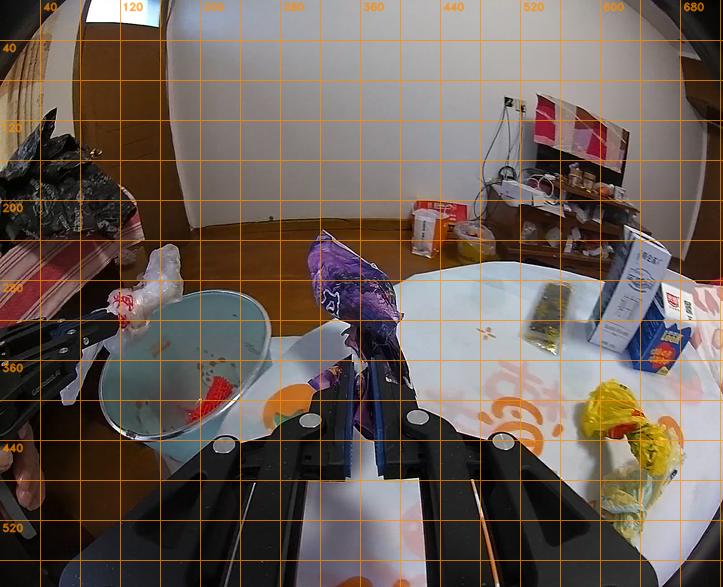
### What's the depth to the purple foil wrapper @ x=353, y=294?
165 mm

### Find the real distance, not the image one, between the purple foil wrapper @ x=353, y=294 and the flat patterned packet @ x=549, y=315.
229 mm

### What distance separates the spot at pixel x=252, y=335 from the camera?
349 mm

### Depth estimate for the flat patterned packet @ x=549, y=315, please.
252 mm

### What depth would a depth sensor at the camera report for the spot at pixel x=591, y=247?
1477 mm

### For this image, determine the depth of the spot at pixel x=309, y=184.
1894 mm

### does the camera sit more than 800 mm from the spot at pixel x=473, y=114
Yes

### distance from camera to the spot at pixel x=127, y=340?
172 mm

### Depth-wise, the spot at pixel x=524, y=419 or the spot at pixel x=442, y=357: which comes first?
The spot at pixel x=524, y=419

